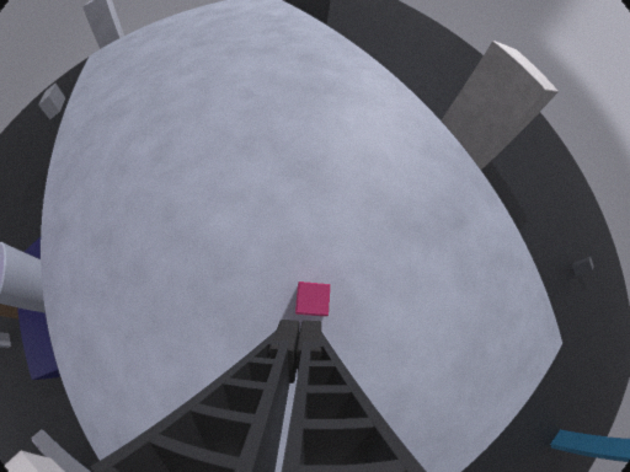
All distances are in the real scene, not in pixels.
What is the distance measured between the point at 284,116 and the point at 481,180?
25.5cm

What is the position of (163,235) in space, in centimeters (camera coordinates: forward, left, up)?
(18.6, 13.6, 0.1)

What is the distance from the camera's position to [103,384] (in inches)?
5.10

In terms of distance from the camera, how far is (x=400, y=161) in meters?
0.241

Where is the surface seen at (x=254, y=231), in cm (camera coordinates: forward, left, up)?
(19.7, 5.1, 0.4)

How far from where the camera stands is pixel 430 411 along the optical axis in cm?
15.6

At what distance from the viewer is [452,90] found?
180.2cm

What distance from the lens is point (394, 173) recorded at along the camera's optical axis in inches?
9.19

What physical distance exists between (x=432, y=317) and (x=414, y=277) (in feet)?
0.134

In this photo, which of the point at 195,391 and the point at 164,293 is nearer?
the point at 195,391

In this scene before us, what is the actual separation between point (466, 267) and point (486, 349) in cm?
8.9

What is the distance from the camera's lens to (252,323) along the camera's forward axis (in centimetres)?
17.1

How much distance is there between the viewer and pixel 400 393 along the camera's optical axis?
0.528 feet

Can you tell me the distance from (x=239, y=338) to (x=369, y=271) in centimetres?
11.8

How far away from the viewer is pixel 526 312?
0.642ft

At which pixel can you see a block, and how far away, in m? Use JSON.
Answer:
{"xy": [313, 299], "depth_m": 0.161}

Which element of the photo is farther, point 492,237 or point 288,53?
point 288,53

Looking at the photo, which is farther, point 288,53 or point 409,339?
point 288,53
